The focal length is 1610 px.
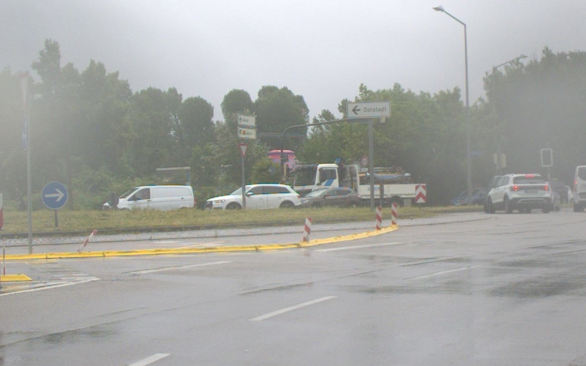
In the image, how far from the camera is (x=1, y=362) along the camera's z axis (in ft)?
68.2

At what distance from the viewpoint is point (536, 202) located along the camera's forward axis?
6298cm

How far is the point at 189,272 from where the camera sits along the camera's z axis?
925 inches

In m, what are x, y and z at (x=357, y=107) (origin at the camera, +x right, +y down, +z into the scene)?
(1.82, -2.10, 45.52)

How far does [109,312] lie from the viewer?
56.0 feet

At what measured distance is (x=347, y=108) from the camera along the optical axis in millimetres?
45836

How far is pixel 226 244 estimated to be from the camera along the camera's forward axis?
102 feet

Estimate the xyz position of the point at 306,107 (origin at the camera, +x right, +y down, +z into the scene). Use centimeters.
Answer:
(40, -213, 4588)

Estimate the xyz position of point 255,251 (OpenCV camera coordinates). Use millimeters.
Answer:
(-670, 1216, 28970)

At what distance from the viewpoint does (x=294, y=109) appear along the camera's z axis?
45.7m

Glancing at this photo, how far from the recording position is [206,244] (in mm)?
31102

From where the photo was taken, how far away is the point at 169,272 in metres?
23.2
